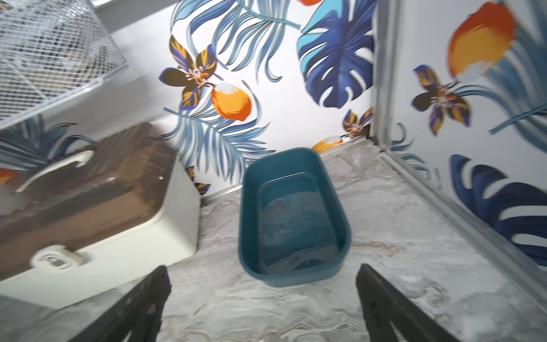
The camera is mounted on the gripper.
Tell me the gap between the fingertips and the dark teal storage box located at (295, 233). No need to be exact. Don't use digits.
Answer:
Twenty-seven centimetres.
